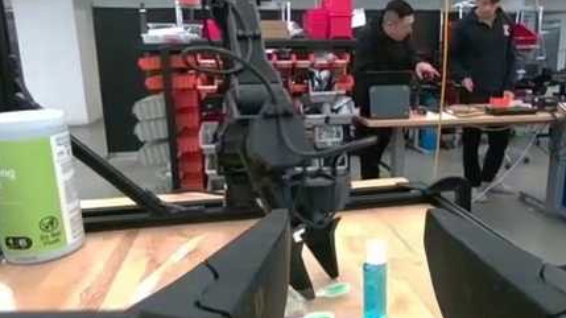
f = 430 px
how far between point (557, 226) and point (331, 98)
(in metres) Leave out the unit. Answer: 1.71
what is distance of point (331, 98) to the camera
(in metres) Leave out the unit. Answer: 2.29
Quick one: point (147, 159) nearer the lens than point (124, 304)? Answer: No.
Depth-wise, point (379, 111) or point (250, 294): which comes first? Answer: point (250, 294)
